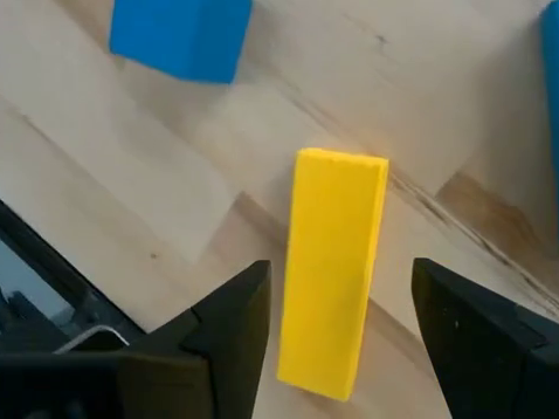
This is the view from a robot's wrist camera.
Does the hand have to go higher or lower in its camera image to point at the yellow block at (340, 179)? up
lateral delta fingertips to the blue block at (179, 34)
Measure in inches. left 2.0
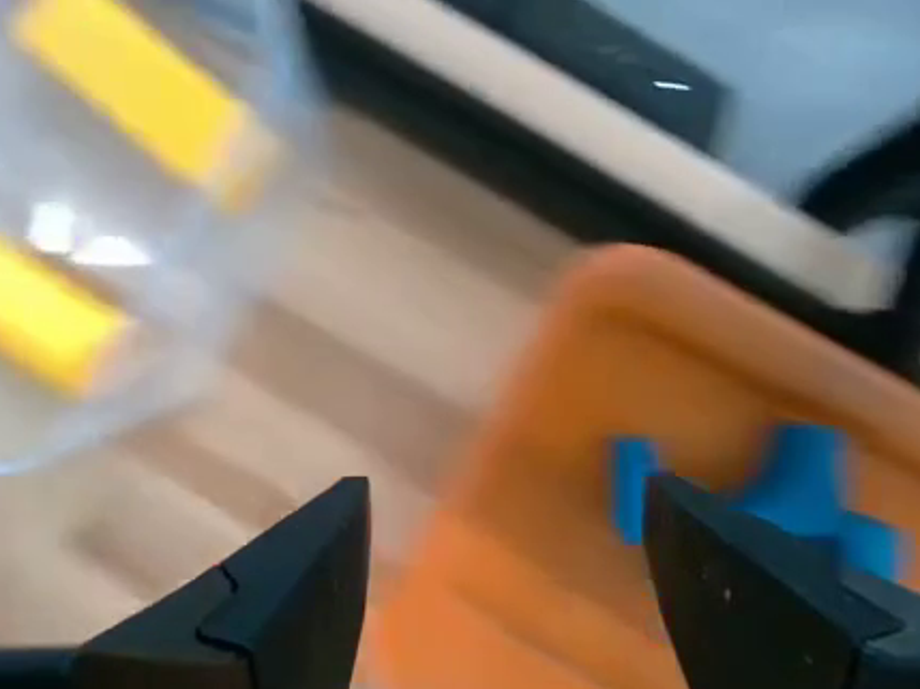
Does the hand have to go higher or lower in its camera image to point at the orange tub at (524, 662)? down
lateral delta fingertips to the orange tub at (524, 662)
Measure in inches. right 0.6
